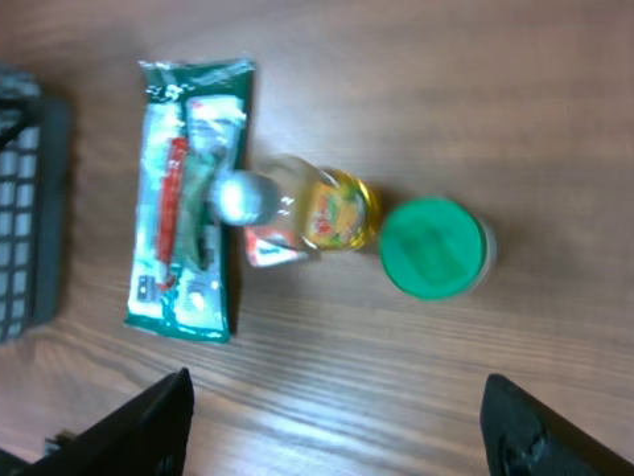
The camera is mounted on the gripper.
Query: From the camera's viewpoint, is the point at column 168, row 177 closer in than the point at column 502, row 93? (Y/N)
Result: N.
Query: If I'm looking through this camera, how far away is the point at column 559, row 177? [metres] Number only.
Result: 0.303
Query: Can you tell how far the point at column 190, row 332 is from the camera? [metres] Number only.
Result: 0.457
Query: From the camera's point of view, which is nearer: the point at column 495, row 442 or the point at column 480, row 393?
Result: point at column 495, row 442
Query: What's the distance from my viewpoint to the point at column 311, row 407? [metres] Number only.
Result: 0.402
